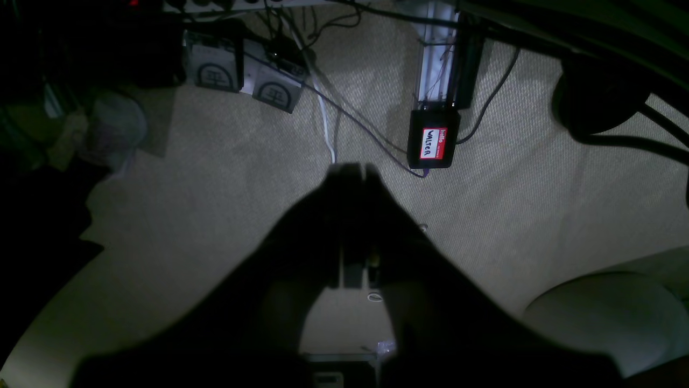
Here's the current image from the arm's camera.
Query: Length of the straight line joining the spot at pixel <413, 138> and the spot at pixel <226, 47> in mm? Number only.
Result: 418
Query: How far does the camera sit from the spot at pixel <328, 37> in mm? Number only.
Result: 579
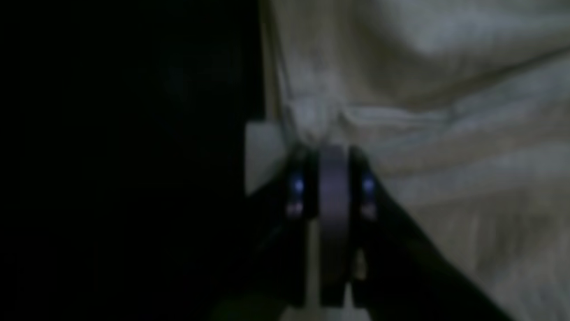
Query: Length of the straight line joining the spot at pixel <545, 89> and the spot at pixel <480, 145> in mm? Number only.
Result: 29
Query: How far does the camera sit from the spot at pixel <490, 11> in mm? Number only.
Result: 130
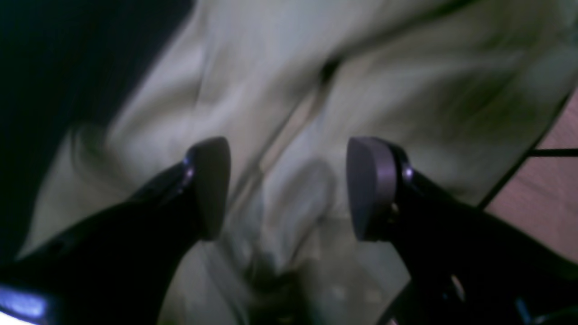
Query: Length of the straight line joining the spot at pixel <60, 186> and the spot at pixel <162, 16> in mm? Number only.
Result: 142
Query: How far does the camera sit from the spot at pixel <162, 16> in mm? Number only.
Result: 168
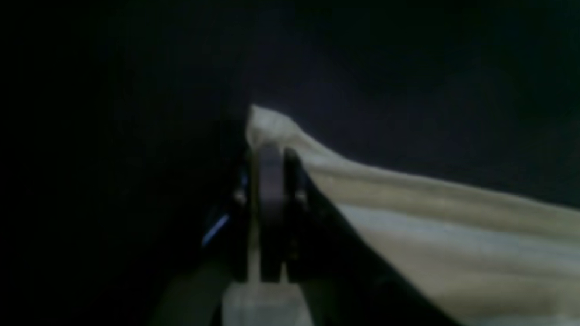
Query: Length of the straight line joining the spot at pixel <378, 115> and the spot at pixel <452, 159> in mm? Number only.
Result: 49
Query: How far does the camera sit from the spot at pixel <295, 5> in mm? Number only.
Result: 145
